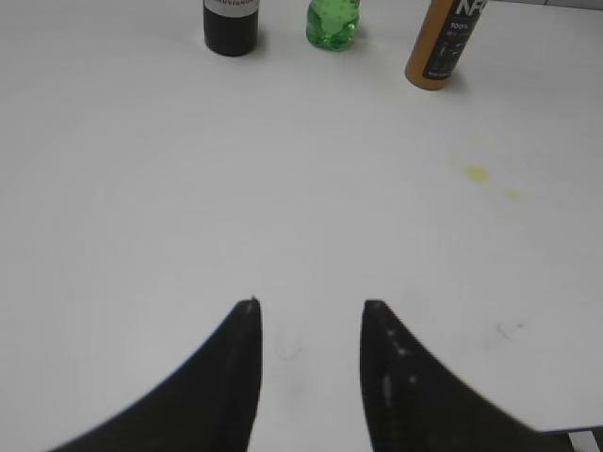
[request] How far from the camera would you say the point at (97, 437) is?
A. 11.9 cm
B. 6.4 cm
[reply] B
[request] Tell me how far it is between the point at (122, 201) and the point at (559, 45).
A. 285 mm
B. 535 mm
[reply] B
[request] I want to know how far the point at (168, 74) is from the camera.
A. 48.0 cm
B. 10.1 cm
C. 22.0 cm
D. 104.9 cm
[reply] A
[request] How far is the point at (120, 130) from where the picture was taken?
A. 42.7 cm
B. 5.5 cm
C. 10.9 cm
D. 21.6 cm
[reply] A
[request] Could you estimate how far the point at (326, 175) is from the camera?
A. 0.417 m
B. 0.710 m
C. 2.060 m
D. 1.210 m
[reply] A
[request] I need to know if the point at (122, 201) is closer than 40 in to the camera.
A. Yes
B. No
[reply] A
